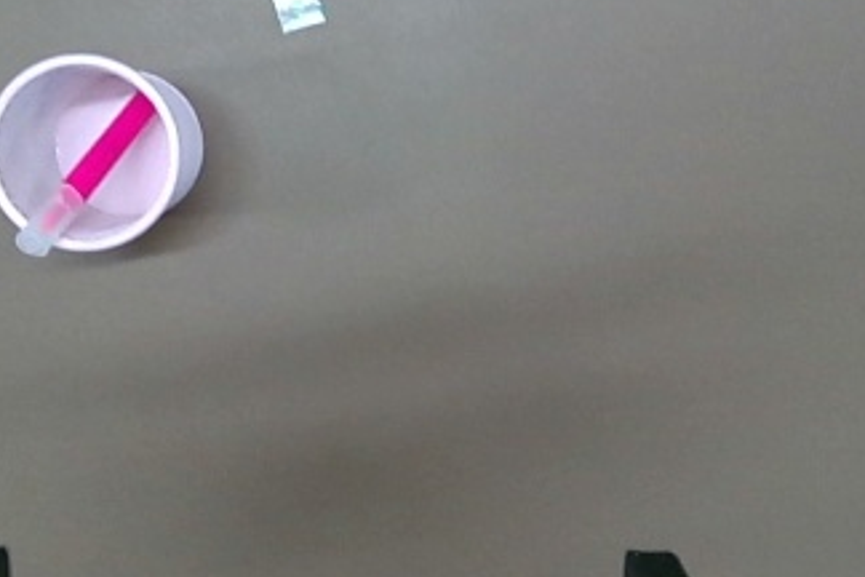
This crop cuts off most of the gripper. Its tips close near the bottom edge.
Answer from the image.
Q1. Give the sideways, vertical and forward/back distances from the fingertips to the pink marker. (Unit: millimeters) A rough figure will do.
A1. Left 145 mm, up 17 mm and forward 310 mm.

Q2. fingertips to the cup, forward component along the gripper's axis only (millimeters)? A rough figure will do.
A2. About 385 mm.

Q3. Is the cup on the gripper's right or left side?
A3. Left.

